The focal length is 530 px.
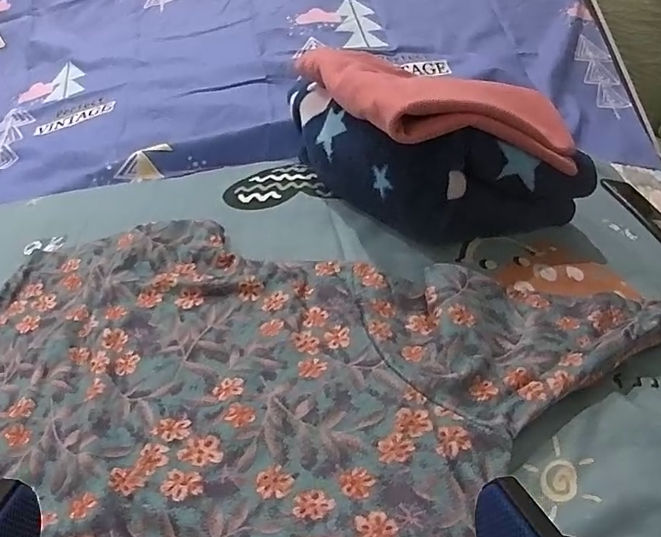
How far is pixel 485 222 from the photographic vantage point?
1.413 feet

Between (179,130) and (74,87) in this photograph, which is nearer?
(179,130)

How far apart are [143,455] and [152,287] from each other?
0.508 ft

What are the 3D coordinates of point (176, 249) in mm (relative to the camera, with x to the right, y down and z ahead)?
(-123, -16, 409)

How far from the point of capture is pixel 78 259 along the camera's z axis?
408 mm

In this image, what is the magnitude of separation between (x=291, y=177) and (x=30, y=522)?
490 millimetres

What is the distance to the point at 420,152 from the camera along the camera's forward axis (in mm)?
382

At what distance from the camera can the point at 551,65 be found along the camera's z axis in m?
0.944

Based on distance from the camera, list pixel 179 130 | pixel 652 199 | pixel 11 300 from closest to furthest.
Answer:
1. pixel 11 300
2. pixel 652 199
3. pixel 179 130

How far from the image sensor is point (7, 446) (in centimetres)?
24.2

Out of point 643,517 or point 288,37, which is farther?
point 288,37

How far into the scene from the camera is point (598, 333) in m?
0.331

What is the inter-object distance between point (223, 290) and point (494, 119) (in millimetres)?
237

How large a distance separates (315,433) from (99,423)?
0.119 m

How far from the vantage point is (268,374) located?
0.987 feet

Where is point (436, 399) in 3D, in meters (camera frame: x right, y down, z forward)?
(0.058, 0.069, 0.272)

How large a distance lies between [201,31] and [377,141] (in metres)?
0.716

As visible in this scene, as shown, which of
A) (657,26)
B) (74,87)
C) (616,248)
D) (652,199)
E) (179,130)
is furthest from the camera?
(657,26)

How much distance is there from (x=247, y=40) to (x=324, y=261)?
0.692 metres

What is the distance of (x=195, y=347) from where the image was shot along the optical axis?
32.1cm

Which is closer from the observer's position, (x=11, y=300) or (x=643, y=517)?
(x=643, y=517)

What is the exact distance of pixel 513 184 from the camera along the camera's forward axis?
0.421m

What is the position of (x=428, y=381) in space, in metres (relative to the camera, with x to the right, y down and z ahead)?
(0.055, 0.061, 0.283)
